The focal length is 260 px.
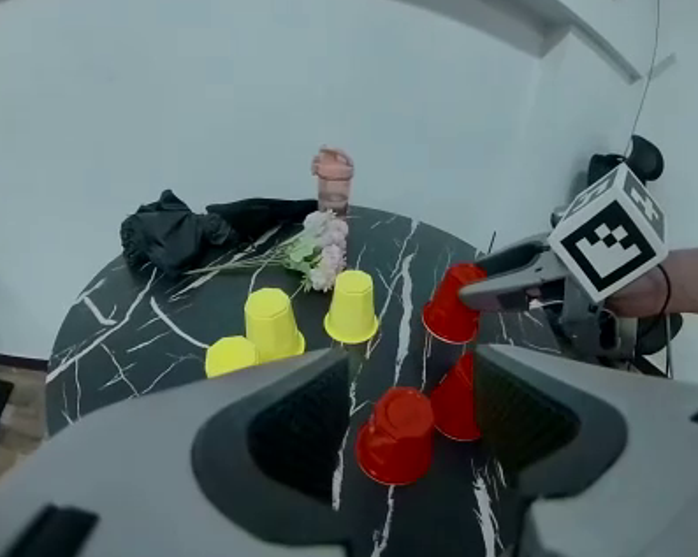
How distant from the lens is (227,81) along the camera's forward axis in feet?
1.719

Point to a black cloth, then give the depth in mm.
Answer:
(174, 229), 437 mm

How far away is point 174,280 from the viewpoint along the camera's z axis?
432 millimetres

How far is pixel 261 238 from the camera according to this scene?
56.8 cm

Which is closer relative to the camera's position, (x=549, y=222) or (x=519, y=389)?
(x=519, y=389)

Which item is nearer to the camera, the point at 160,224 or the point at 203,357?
the point at 203,357

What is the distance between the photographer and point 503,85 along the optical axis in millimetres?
648

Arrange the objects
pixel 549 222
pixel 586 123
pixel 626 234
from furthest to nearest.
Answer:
pixel 549 222, pixel 586 123, pixel 626 234

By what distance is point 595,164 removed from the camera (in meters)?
0.707

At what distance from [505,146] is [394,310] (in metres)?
0.835

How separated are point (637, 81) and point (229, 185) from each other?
73.03 inches

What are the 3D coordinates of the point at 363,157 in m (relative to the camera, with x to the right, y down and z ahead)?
(0.032, -0.351, 0.720)

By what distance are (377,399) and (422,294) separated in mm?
212

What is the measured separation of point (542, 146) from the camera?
2.442 ft

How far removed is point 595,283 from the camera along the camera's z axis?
143 mm

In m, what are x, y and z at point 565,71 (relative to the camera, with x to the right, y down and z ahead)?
(0.750, -0.717, 0.549)

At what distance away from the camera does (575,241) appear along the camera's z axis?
14.2cm

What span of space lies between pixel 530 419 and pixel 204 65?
79.5cm
